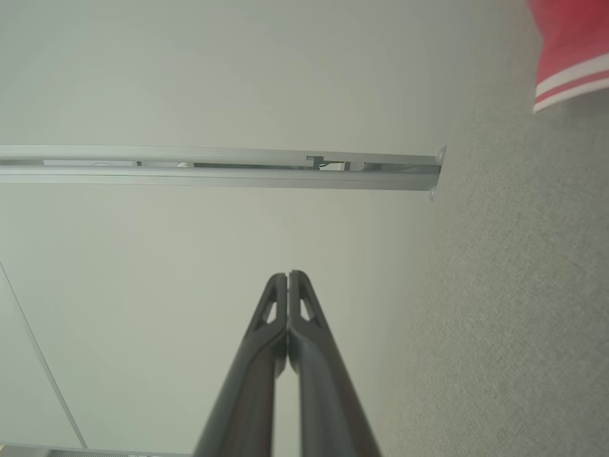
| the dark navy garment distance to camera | No dark navy garment visible. |
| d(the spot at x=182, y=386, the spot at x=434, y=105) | 96.1 cm. |
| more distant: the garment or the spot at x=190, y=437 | The spot at x=190, y=437. |
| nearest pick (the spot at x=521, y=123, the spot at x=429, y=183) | The spot at x=521, y=123. |
